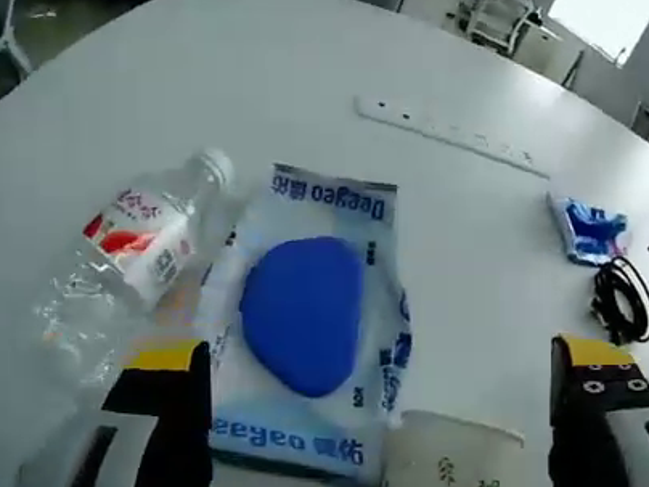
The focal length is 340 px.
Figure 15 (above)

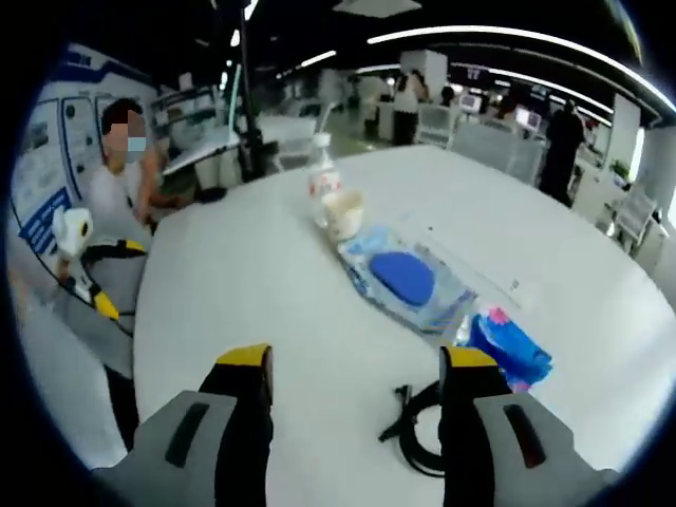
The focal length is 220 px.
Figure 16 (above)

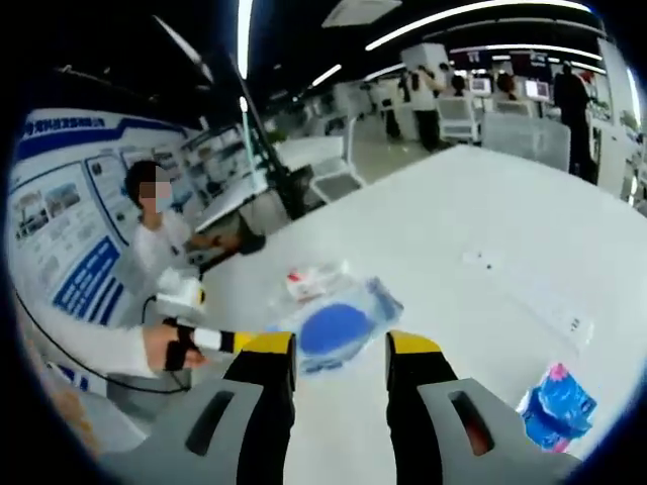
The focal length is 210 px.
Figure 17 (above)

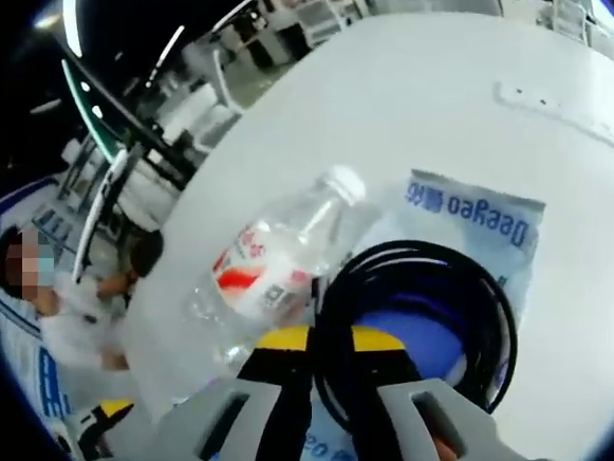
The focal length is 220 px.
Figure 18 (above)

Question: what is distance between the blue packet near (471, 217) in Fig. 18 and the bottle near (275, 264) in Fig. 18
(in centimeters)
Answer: My estimate is 13 centimetres.

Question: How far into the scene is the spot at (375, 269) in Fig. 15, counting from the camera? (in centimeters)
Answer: Estimated at 24 centimetres.

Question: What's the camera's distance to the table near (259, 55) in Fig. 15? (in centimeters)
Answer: 41 centimetres or so.

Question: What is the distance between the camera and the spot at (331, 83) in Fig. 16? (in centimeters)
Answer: 357 centimetres, roughly.

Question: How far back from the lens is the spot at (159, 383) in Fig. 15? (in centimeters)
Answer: Close to 8 centimetres.

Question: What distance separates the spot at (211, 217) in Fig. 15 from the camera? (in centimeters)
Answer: The spot at (211, 217) in Fig. 15 sits about 24 centimetres away.

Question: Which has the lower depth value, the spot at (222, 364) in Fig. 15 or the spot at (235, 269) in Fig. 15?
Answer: It looks like the spot at (222, 364) in Fig. 15 is nearer.

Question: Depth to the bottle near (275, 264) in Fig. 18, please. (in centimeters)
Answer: Its depth is about 13 centimetres.

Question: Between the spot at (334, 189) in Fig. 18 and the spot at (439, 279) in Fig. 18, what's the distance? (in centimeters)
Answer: Roughly 8 centimetres.

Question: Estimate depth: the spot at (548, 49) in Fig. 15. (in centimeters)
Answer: That's 228 centimetres.

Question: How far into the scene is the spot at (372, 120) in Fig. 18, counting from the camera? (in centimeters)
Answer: That's 22 centimetres.

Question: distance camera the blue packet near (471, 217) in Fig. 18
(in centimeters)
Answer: It's about 11 centimetres away.

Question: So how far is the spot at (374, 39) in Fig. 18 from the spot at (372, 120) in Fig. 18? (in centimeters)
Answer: Estimated: 35 centimetres.

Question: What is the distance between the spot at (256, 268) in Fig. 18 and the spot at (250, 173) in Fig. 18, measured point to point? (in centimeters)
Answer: About 19 centimetres, straight-line.

